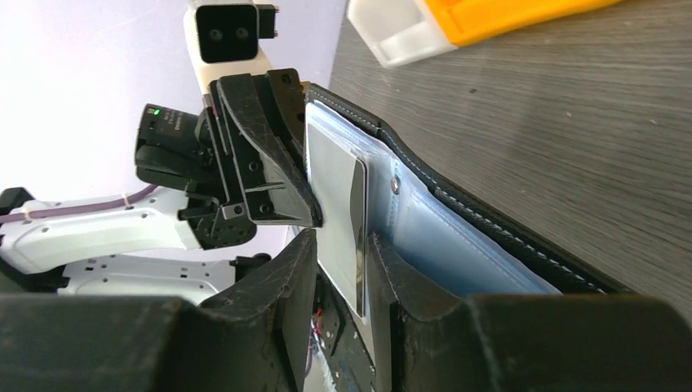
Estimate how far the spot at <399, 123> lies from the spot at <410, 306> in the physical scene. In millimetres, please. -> 342mm.
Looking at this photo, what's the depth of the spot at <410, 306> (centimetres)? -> 6.8cm.
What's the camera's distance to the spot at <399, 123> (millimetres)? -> 392mm.
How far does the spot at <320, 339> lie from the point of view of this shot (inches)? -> 21.3in.
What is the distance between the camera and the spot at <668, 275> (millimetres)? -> 151mm.
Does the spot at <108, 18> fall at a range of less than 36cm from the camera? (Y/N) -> N.
